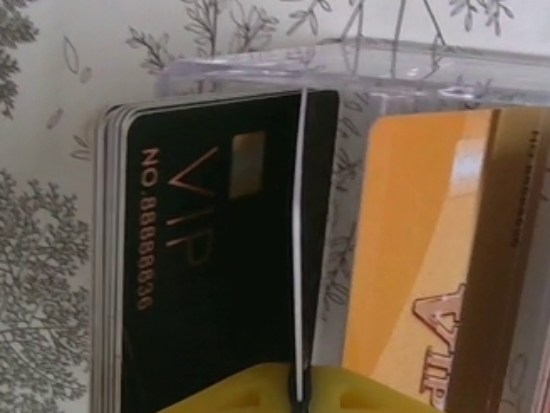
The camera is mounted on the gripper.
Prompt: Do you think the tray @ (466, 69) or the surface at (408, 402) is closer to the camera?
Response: the surface at (408, 402)

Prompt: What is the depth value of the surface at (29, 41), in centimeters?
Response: 17.2 centimeters

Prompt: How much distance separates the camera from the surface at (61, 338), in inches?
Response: 7.8 inches

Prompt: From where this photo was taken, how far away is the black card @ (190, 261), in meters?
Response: 0.104 meters

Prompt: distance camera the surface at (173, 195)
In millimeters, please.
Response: 98 millimeters

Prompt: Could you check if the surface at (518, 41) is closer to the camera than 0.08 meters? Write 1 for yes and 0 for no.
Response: 0

